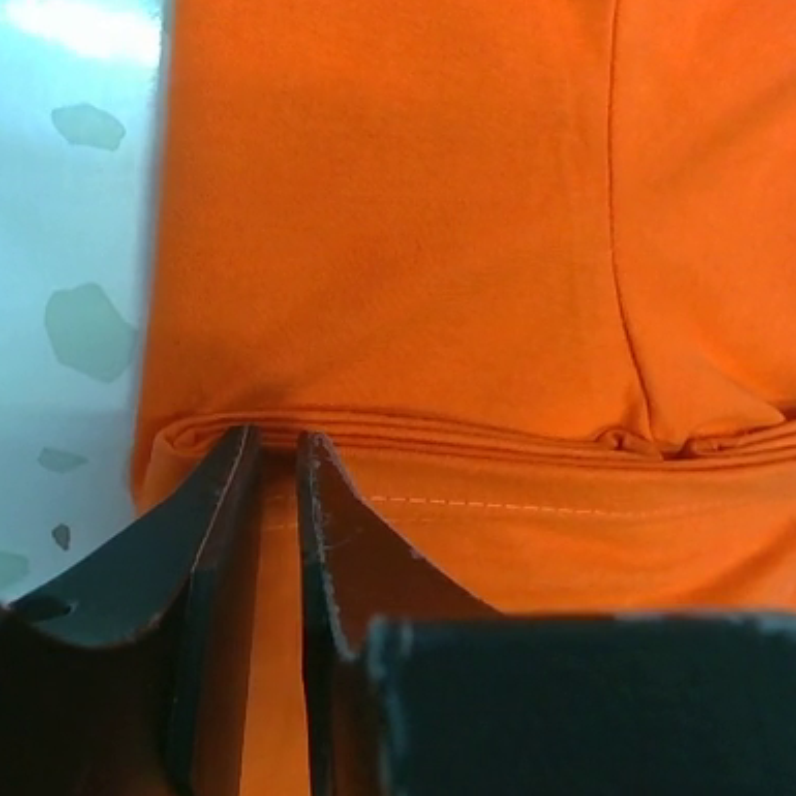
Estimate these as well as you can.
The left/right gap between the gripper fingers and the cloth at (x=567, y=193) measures 6 centimeters to the right.
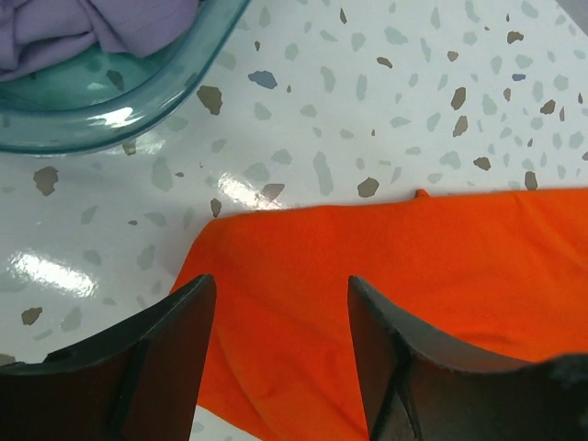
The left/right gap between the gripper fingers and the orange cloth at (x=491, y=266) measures 18 centimeters to the right.
